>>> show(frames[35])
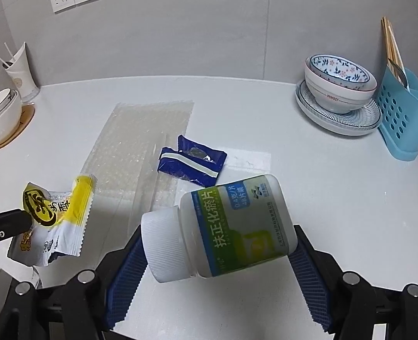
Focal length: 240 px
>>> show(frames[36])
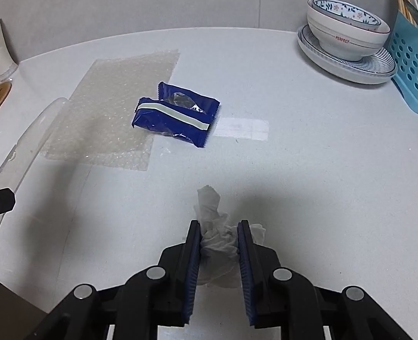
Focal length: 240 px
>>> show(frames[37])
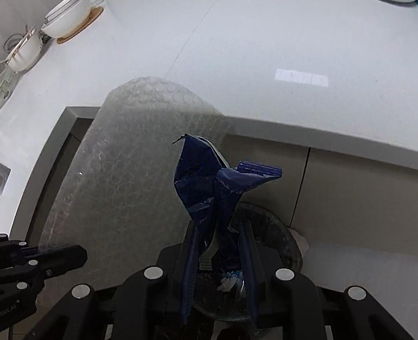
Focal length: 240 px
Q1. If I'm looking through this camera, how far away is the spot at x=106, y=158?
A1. Roughly 18.2 cm.

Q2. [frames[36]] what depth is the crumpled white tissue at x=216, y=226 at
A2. Roughly 12.3 cm.

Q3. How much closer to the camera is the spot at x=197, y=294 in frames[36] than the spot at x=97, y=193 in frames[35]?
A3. 16.8 cm.

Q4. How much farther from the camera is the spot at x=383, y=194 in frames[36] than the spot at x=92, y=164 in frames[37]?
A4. 4.5 cm.

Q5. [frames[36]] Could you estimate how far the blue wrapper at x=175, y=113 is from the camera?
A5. Roughly 26.8 cm.

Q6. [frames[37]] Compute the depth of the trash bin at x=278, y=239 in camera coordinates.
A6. Roughly 51.8 cm.

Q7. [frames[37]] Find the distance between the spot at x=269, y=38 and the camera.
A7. Roughly 30.3 cm.

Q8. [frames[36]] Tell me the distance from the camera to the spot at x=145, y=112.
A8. Roughly 25.9 cm.

